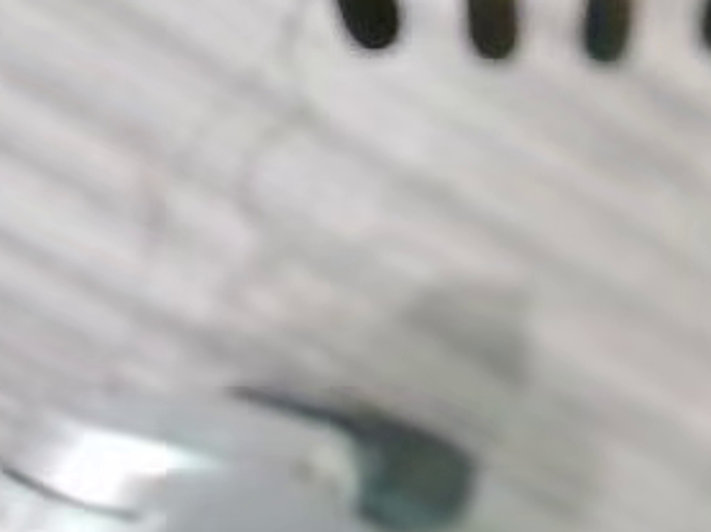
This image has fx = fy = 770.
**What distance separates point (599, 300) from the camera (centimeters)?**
roughly 59.3 cm

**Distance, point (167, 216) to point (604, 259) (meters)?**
roughly 0.327 m

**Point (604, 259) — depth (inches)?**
roughly 23.5 in

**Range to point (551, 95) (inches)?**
roughly 24.2 in

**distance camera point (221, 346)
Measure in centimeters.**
roughly 56.1 cm

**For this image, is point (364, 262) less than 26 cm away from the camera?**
no

